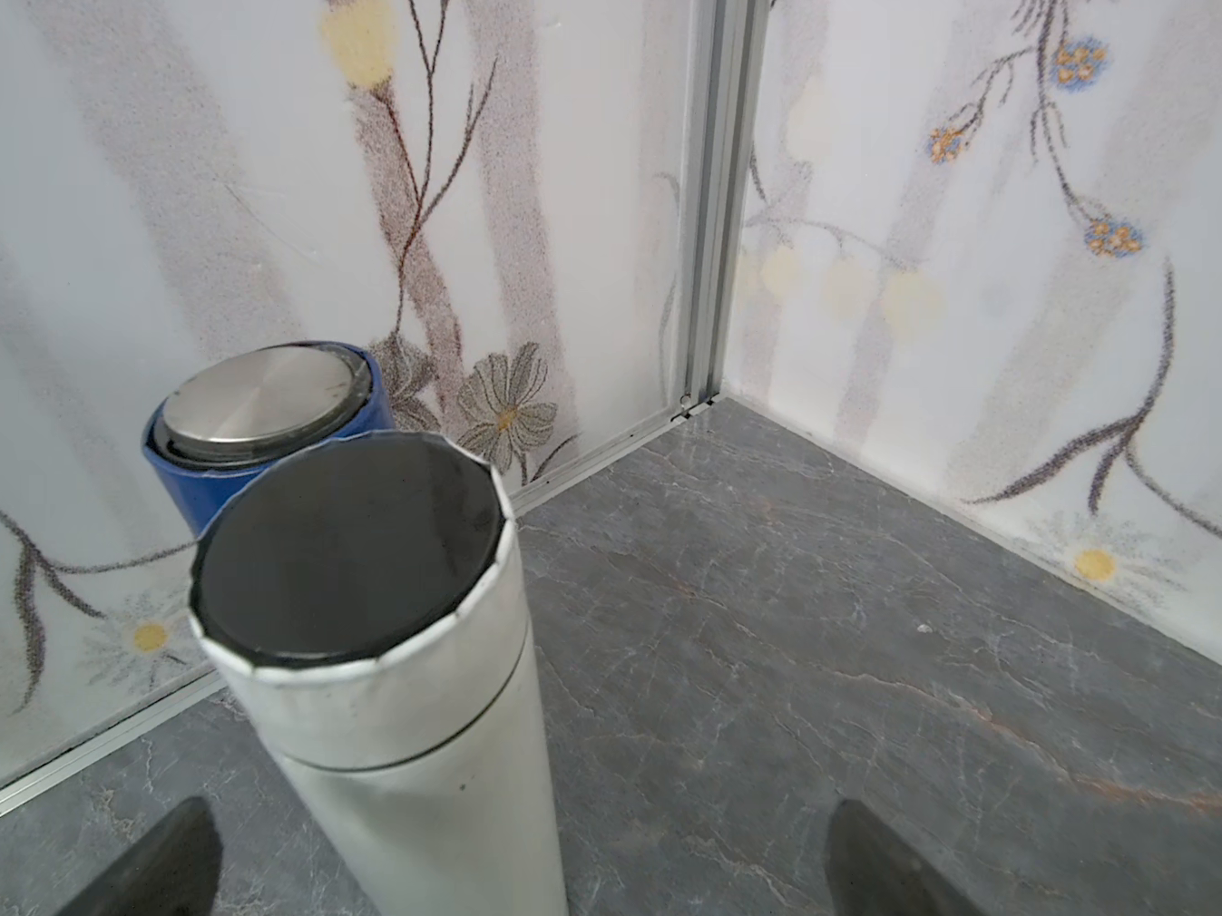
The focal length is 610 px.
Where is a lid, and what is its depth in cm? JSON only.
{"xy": [346, 551], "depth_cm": 11.7}
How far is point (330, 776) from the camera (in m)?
0.117
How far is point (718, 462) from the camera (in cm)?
45.2
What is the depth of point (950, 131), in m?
0.346
